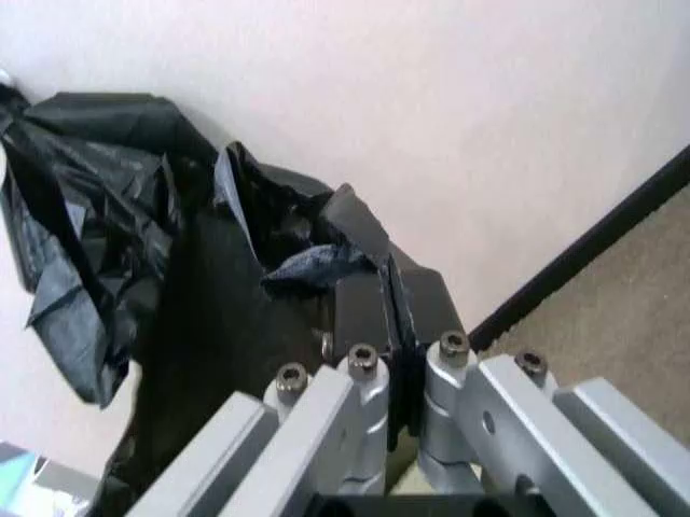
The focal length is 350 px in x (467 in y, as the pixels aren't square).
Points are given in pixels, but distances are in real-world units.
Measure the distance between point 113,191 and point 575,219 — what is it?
2.296 feet

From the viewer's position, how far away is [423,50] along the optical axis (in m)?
0.455

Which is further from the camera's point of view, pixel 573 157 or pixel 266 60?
pixel 573 157

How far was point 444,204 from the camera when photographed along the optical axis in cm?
56.6

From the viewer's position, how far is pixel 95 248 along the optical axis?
0.381 meters

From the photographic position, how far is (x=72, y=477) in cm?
103.4

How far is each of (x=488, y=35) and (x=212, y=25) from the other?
349 millimetres

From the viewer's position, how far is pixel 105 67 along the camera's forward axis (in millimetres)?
429

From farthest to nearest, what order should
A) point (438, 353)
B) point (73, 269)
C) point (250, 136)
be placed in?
point (250, 136) > point (73, 269) > point (438, 353)

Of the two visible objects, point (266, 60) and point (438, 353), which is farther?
point (266, 60)

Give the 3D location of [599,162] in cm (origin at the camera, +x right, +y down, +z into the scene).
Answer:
(41.5, -12.0, 55.8)

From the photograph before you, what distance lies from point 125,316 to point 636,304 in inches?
29.50

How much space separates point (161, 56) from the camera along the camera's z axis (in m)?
0.430

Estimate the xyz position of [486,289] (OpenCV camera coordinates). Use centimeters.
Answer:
(27.5, 4.0, 66.2)

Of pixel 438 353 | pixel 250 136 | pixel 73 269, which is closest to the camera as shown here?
pixel 438 353

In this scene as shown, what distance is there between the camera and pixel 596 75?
49.2cm

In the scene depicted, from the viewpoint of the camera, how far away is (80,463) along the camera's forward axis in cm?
78.6

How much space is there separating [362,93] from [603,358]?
0.507m

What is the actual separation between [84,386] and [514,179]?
621 millimetres

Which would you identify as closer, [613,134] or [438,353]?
[438,353]

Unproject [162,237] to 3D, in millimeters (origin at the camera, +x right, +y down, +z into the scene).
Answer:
(-201, -20, 390)

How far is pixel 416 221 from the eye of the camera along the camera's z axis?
577 millimetres
